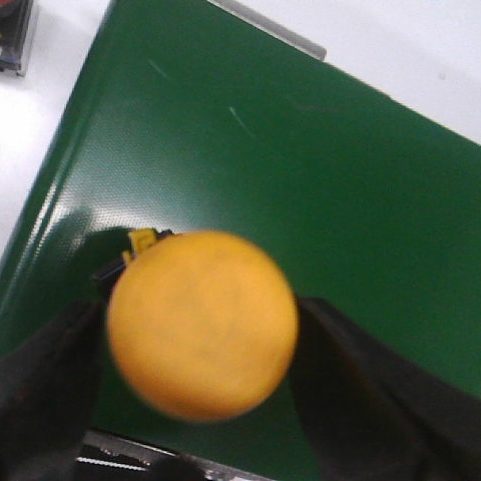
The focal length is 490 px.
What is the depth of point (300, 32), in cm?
26.2
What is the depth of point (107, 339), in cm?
11.5
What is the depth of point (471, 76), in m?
0.290
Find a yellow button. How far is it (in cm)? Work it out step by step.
Location: (204, 323)
Edge pixels: (109, 340), (297, 313)
Apparent size = sqrt((297 - 109)^2 + (340 - 313)^2) = 190 px
Real size ≈ 4.2 cm
Depth = focal length * real size / apparent size = 490 * 4.2 / 190 = 10.8 cm
